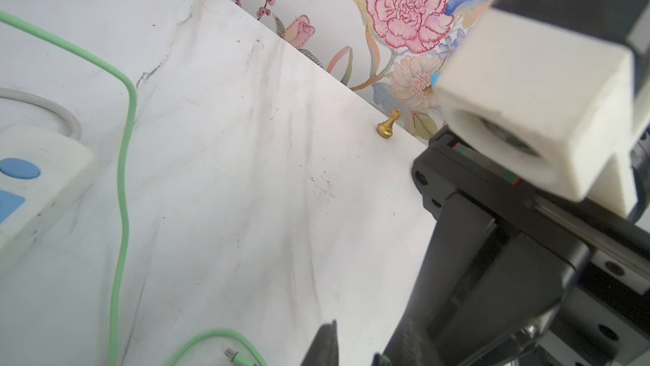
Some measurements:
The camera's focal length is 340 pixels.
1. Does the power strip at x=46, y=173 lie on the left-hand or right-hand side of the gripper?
left
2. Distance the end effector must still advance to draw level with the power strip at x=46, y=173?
0.124m
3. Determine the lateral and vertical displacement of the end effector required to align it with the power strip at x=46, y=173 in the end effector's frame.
left by 0.209m, then down by 0.021m
